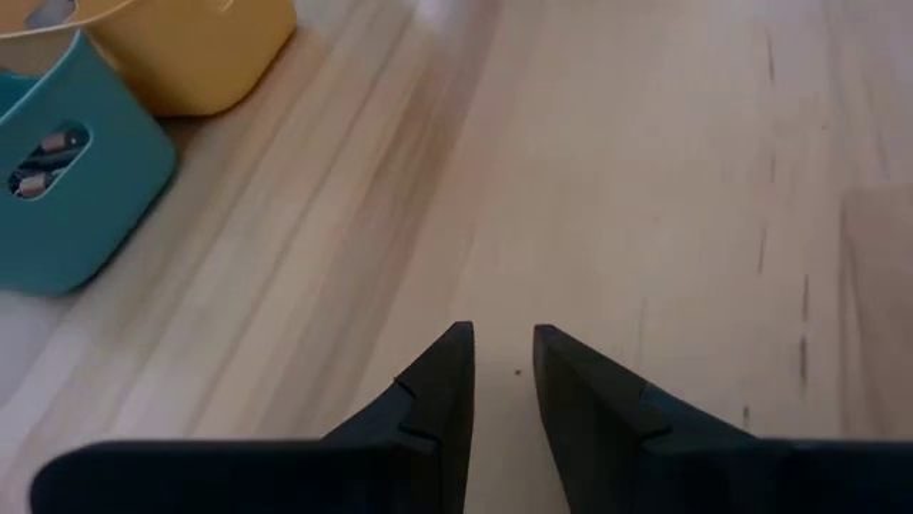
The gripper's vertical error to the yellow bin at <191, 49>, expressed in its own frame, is 0.075m up.
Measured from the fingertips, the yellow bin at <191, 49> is 0.194m away.
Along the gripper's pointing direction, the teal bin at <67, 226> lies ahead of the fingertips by 0.071m.
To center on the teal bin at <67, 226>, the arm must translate left.
